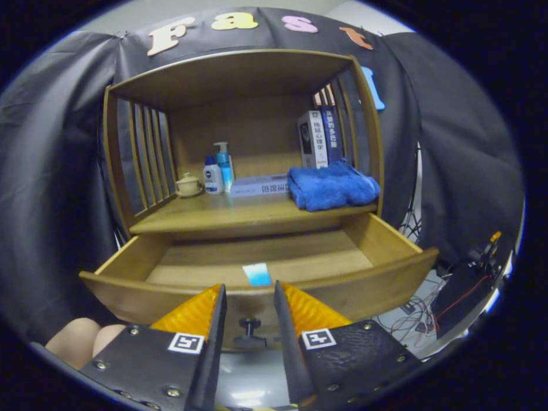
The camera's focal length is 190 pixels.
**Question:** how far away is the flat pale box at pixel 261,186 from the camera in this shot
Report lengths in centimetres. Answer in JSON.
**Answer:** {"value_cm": 51.6}

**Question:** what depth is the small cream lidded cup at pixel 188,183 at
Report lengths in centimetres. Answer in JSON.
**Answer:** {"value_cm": 55.9}

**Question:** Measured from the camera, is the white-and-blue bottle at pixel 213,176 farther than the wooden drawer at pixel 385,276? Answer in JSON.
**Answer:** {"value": true}

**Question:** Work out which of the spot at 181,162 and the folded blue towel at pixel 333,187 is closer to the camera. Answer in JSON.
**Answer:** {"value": "folded blue towel at pixel 333,187"}

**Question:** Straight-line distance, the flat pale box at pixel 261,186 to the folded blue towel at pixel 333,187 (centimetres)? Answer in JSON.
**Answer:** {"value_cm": 22.9}

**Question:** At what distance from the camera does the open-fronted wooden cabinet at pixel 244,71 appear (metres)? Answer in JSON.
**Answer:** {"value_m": 0.359}

